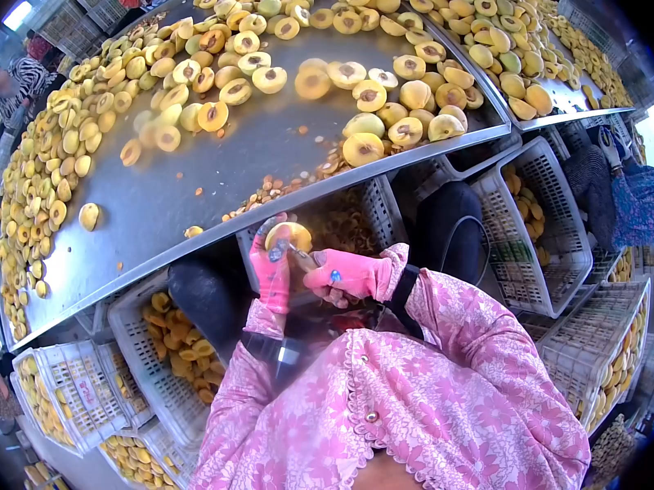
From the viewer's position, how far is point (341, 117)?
0.447 m

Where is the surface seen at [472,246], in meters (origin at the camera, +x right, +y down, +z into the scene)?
(0.261, 0.003, 0.396)

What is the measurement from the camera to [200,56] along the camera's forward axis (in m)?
0.459

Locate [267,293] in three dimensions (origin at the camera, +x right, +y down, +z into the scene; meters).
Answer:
(-0.087, 0.072, 0.361)

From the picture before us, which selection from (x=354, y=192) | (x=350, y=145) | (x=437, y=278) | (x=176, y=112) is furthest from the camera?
(x=354, y=192)

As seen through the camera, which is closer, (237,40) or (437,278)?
(437,278)

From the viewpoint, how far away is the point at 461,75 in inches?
15.14

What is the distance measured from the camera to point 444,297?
296mm

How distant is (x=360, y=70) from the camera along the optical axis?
414mm

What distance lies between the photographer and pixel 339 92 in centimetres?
45.1

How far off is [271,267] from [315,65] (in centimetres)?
41.4

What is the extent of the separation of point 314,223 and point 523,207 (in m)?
0.797

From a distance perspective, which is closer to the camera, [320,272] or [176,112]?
[320,272]

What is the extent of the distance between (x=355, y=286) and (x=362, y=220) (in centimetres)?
44.4

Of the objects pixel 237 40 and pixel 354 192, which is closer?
pixel 237 40

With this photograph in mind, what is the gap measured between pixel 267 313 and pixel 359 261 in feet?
0.498

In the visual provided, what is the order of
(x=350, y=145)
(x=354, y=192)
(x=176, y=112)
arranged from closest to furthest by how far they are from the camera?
(x=350, y=145)
(x=176, y=112)
(x=354, y=192)

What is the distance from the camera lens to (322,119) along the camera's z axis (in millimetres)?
449

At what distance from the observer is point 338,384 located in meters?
0.225

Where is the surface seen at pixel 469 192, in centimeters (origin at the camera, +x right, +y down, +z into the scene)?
(25.9, -9.4, 39.6)

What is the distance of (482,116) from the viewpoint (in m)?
0.439

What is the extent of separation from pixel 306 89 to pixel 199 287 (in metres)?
0.425

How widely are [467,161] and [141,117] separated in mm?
1119
